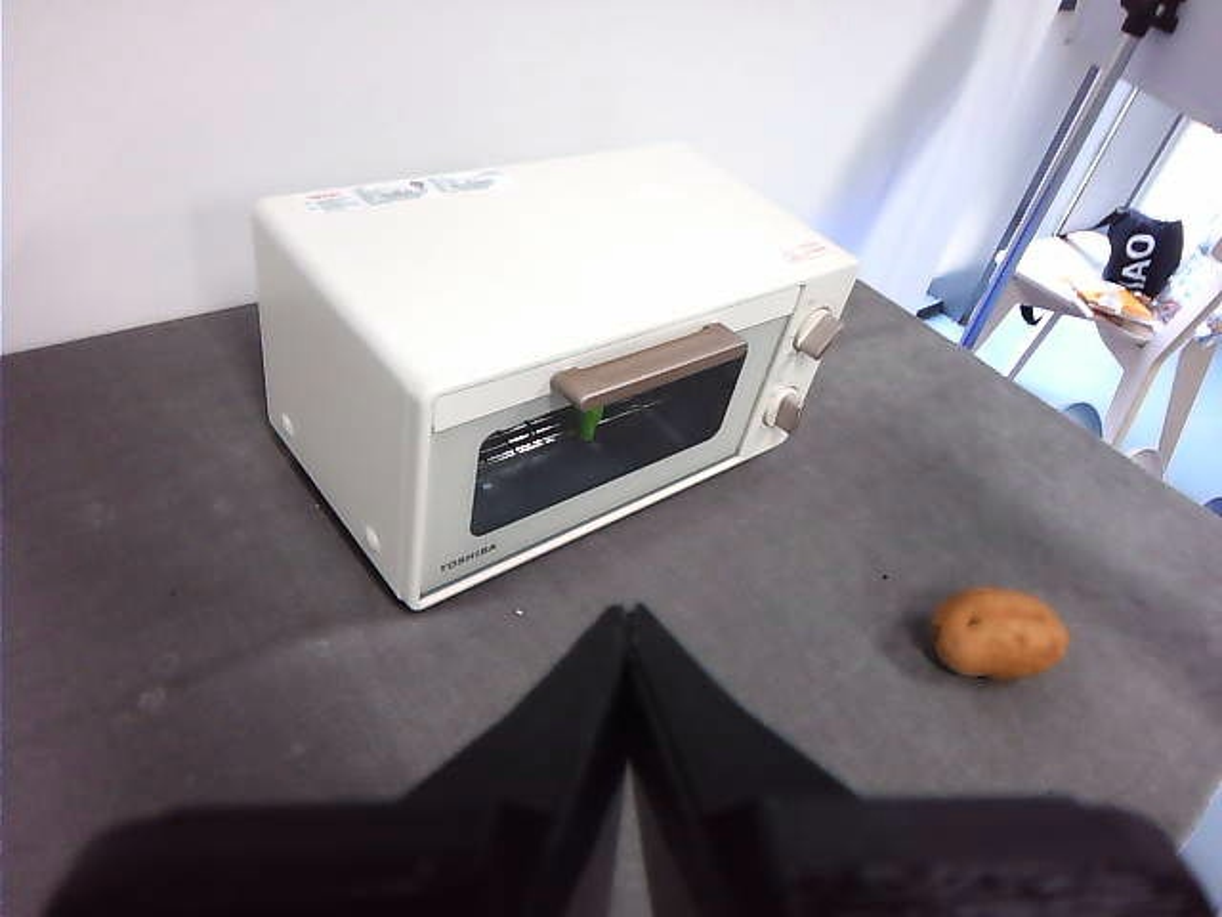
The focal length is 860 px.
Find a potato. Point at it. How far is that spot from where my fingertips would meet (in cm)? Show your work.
Where the fingertips would meet: at (632, 668), depth ≈ 12.3 cm
Potato: at (997, 637), depth ≈ 59.5 cm
Forward = object depth − fingertip depth = 59.5 − 12.3 = 47.2 cm
Right of the fingertips ≈ 25.3 cm
Down from the fingertips ≈ 9.2 cm
Straight-line distance = √(forward² + right² + down²) = √(47.2² + 25.3² + 9.2²) = 54.3 cm
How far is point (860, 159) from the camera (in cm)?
127.2
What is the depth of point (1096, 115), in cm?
113.6
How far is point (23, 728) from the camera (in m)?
0.47
